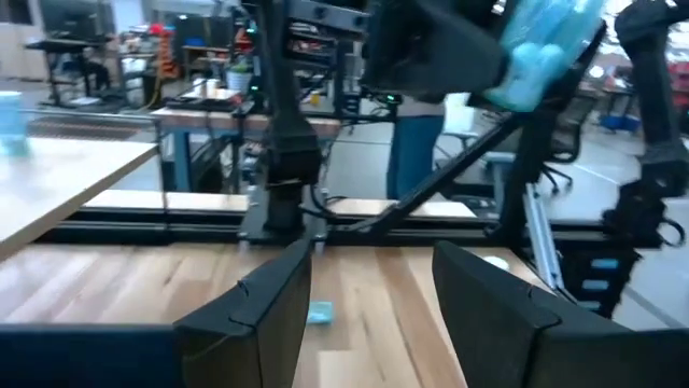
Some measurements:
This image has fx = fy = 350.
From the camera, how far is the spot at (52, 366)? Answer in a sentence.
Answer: I'd say 3.5 centimetres.
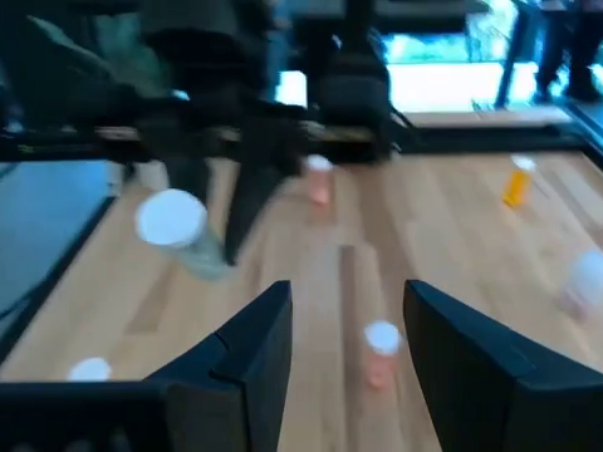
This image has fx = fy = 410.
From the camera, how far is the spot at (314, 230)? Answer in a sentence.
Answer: I'd say 51.3 centimetres.
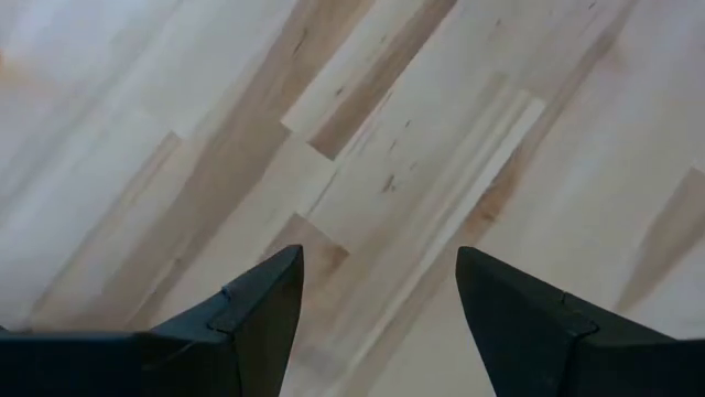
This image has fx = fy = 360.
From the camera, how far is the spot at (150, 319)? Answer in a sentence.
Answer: I'd say 22.9 centimetres.
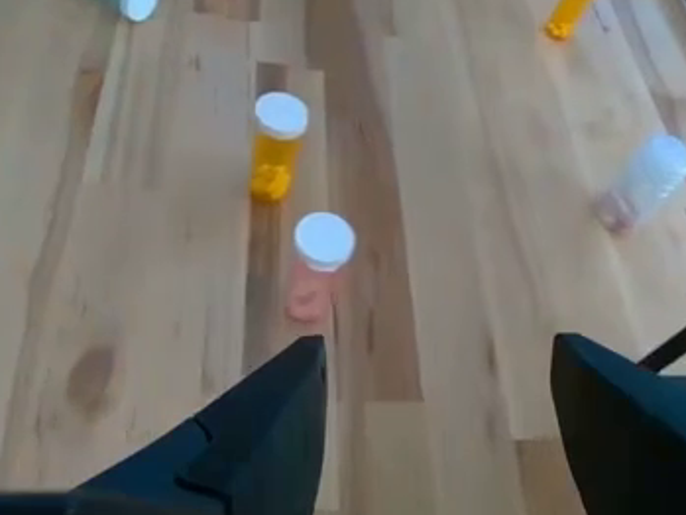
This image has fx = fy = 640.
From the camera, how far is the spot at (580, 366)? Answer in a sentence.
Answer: I'd say 9.1 centimetres.
